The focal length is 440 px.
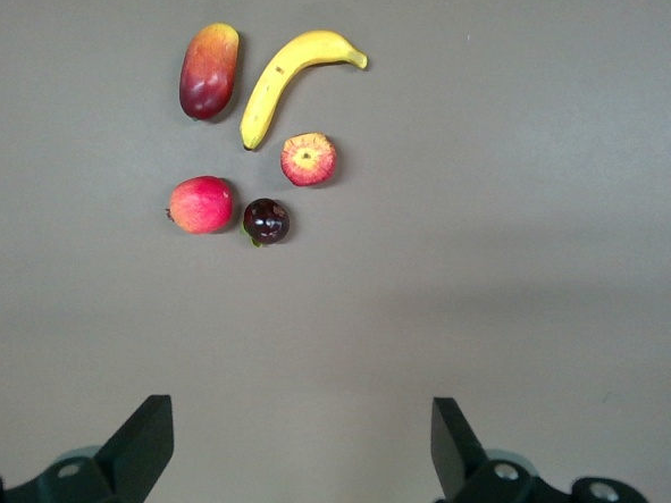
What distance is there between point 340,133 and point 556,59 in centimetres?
29.0

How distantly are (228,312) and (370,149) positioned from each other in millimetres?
304

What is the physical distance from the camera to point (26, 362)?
0.662 metres

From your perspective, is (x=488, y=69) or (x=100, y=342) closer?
(x=488, y=69)

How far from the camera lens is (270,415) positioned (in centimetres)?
65.2

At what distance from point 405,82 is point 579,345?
16.95 inches

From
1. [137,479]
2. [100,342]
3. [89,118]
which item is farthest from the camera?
[100,342]

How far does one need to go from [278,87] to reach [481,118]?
265 mm

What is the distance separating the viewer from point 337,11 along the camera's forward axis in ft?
1.860

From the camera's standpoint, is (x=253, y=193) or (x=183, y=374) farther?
(x=183, y=374)

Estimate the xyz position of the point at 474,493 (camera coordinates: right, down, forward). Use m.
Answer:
(0.030, 0.053, 0.096)

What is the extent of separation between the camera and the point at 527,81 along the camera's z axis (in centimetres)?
56.5

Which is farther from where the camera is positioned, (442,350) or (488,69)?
(442,350)

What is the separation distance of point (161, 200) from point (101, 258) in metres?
0.127

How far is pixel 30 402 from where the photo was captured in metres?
0.671

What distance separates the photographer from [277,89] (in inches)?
21.66

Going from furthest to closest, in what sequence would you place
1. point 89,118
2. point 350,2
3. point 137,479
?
point 89,118 → point 350,2 → point 137,479

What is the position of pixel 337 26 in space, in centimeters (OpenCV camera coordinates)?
(0.3, -29.2, 56.9)

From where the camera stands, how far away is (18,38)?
0.592 metres

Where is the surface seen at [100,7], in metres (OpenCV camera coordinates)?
(-0.315, -0.327, 0.581)

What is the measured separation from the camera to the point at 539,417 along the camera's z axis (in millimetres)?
628

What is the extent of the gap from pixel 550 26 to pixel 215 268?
0.543m

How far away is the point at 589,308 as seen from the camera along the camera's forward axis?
1.973ft
